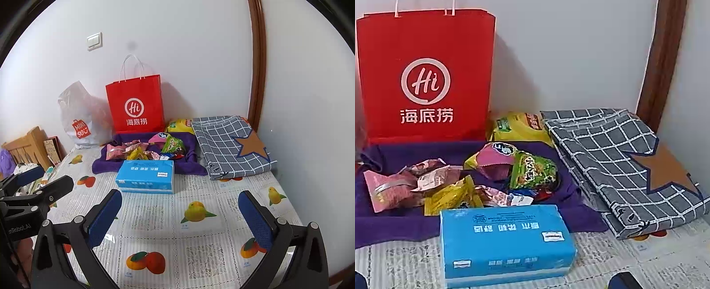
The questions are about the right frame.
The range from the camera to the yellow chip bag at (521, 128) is 63.2 centimeters.
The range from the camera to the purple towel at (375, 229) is 34.9 centimeters.
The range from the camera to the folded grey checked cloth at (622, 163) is 61.2 centimeters.
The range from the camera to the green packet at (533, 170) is 47.5 centimeters.
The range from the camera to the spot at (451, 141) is 55.7 centimeters.
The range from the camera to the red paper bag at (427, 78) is 49.1 centimeters.
